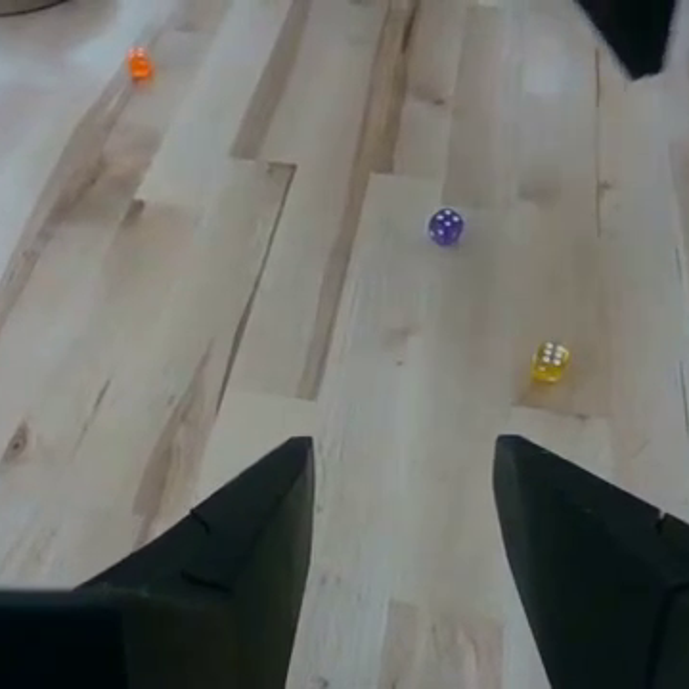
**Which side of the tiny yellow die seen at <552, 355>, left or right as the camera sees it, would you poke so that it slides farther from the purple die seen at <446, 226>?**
left

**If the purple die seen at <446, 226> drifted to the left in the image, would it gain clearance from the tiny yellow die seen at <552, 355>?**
yes

